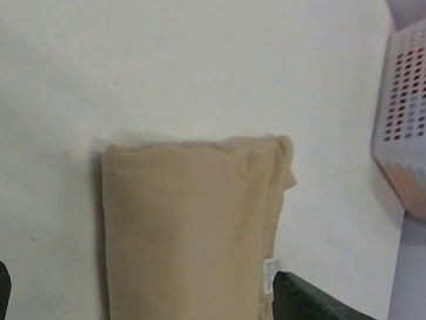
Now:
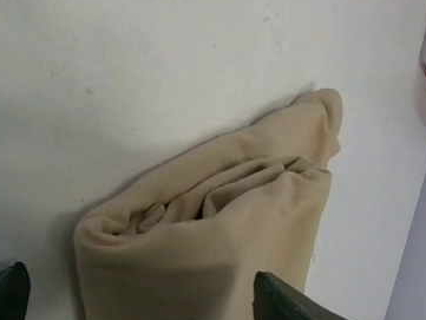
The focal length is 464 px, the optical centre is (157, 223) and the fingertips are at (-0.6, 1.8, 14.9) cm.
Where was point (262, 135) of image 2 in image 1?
[231, 145]
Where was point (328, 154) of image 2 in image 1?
[284, 183]
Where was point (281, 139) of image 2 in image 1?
[244, 149]
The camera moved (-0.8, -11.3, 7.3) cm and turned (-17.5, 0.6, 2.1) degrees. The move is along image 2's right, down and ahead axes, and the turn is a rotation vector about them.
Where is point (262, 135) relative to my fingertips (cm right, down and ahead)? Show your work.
Same point in image 1: (231, 145)
Lens distortion: small
With the camera's turn undone = (231, 145) rotated by (17.5, -0.6, -2.1) degrees = (228, -17)
Parallax in y = -17 - 135 = -152 px
Pixels from centre = -17 - 223 = -240 px
Depth = (focal length * move down - pixels from centre * move ahead) / parallax = (464 * (-11.3) - (-240) * 7.3) / (-152) = (-5243.2 - (-1752)) / (-152) = -3491.2 / (-152) = 23.0 cm
Right of the camera = (x - centre x) * depth / focal length = (262 - 157) * 23.0 / 464 = 5.2 cm
Down from the camera = (y - centre y) * depth / focal length = (135 - 223) * 23.0 / 464 = -4.4 cm
Offset = (right, down, depth) - fingertips = (5.2, -4.4, 23.0) - (-0.6, 1.8, 14.9) = (5.8, -6.2, 8.1) cm
If I closed now, would that point be between the fingertips? no
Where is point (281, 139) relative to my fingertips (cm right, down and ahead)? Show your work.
Same point in image 1: (244, 149)
Lens distortion: small
With the camera's turn undone = (244, 149) rotated by (17.5, -0.6, -2.1) degrees = (242, -12)
Parallax in y = -12 - 139 = -151 px
Pixels from centre = -12 - 223 = -235 px
Depth = (focal length * move down - pixels from centre * move ahead) / parallax = (464 * (-11.3) - (-235) * 7.3) / (-151) = (-5243.2 - (-1715.5)) / (-151) = -3527.7 / (-151) = 23.4 cm
Right of the camera = (x - centre x) * depth / focal length = (281 - 157) * 23.4 / 464 = 6.3 cm
Down from the camera = (y - centre y) * depth / focal length = (139 - 223) * 23.4 / 464 = -4.2 cm
Offset = (right, down, depth) - fingertips = (6.3, -4.2, 23.4) - (-0.6, 1.8, 14.9) = (6.9, -6.0, 8.5) cm
If I closed now, would that point be between the fingertips? no
